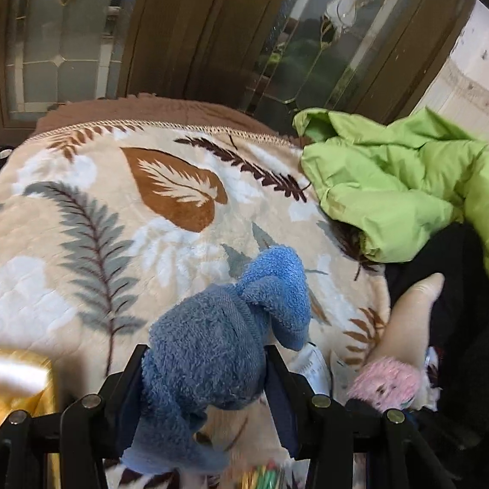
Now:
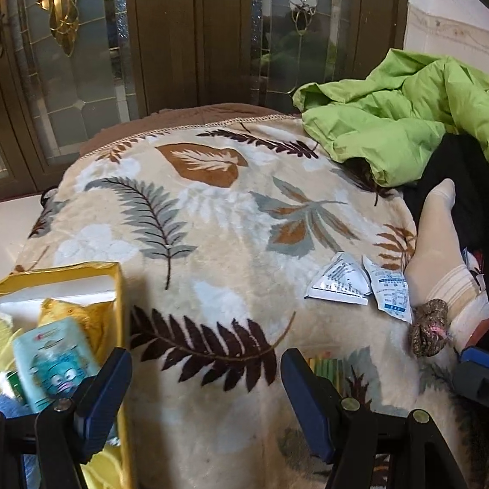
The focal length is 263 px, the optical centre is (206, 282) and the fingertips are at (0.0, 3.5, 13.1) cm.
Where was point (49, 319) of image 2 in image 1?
out of view
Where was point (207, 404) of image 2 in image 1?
out of view
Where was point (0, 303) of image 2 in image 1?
out of view
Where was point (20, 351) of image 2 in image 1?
out of view
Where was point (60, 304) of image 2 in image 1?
out of view
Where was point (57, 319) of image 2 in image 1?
out of view
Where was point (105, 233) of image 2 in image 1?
[37, 275]
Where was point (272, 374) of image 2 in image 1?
[213, 484]
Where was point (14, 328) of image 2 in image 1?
out of view
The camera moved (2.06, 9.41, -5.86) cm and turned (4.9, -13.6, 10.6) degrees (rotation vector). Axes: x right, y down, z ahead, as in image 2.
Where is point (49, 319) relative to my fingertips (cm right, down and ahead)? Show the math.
In image 1: out of view, so can't triangulate
Depth: about 19.3 cm
Right of the camera: about -13.3 cm
Down from the camera: about 3.1 cm
From the fingertips = (right, down, depth) - fingertips = (-13.3, 3.1, 19.3) - (0.0, 3.5, 13.1) = (-13.3, -0.4, 6.2) cm
If I closed now, would that point be between the fingertips? no
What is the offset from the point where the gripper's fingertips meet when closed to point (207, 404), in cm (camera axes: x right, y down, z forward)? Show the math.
In image 1: out of view, so can't triangulate
Depth: about 19.0 cm
Right of the camera: about 0.1 cm
Down from the camera: about 9.5 cm
From the fingertips = (right, down, depth) - fingertips = (0.1, 9.5, 19.0) - (0.0, 3.5, 13.1) = (0.1, 6.0, 5.9) cm
If I closed now, would that point be between the fingertips? no
